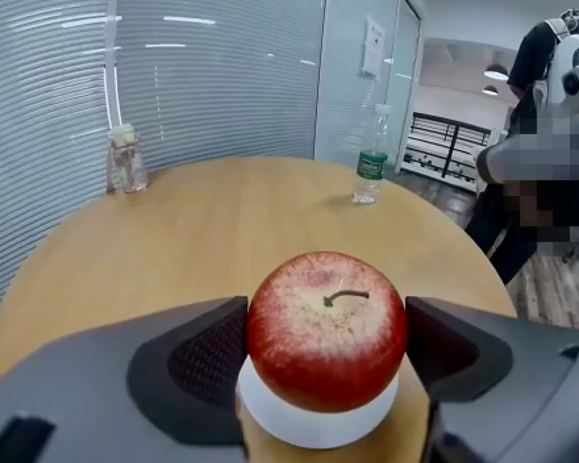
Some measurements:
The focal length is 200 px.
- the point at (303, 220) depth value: 388 mm.
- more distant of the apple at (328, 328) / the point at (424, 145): The point at (424, 145).
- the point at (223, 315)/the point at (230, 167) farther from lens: The point at (230, 167).
